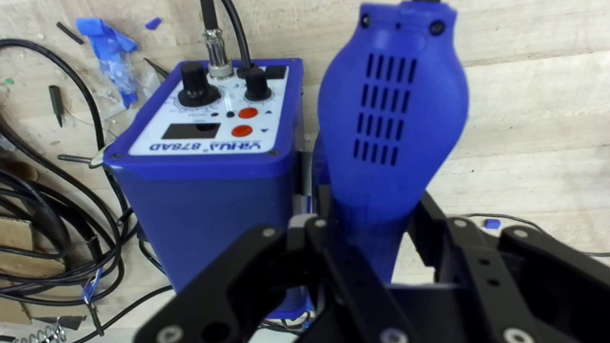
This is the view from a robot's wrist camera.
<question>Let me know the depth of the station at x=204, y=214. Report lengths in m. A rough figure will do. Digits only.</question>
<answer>0.20</answer>
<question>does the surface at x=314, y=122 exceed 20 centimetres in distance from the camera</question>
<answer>yes</answer>
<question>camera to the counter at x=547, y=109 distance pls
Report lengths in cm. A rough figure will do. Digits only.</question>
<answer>30</answer>
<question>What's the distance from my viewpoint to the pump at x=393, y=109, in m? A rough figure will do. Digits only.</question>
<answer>0.12</answer>
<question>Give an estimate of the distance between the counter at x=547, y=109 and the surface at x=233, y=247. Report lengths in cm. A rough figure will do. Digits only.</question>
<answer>31</answer>
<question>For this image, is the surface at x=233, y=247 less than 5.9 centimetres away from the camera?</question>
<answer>no</answer>
